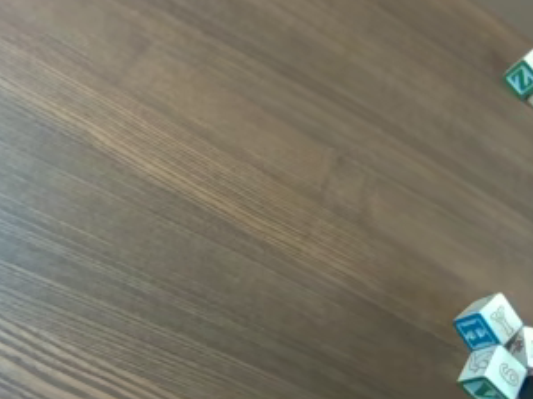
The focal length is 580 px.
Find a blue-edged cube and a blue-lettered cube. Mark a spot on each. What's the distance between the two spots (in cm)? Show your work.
Blue-edged cube: pixel (491, 376), depth ≈ 38.9 cm
Blue-lettered cube: pixel (487, 323), depth ≈ 40.4 cm
Difference in the image plane ≈ 3.4 cm
Depth difference = 40.4 - 38.9 = 1.5 cm
Straight-line distance = √(difference in the image plane² + depth difference²) = √(3.4² + 1.5²) = 3.7 cm
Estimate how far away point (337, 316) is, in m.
0.389
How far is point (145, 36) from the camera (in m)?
0.413
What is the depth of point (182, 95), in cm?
40.6
